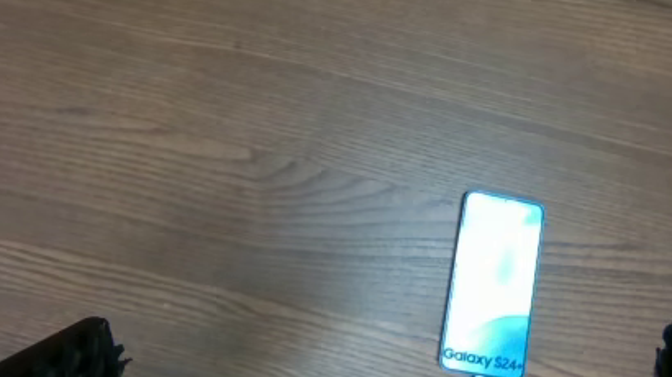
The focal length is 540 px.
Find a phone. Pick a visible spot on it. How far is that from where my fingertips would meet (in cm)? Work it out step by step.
Where the fingertips would meet: at (369, 350), depth: about 9.5 cm
Phone: at (494, 284), depth: about 47.5 cm
Ahead = object depth - fingertip depth = 47.5 - 9.5 = 38.0 cm
Right of the fingertips: about 10.7 cm
Down from the fingertips: about 7.5 cm
Total distance = sqrt(ahead^2 + right^2 + down^2) = sqrt(38.0^2 + 10.7^2 + 7.5^2) = 40.2 cm
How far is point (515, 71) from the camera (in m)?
0.524
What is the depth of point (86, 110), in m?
0.466
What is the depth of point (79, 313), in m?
0.435
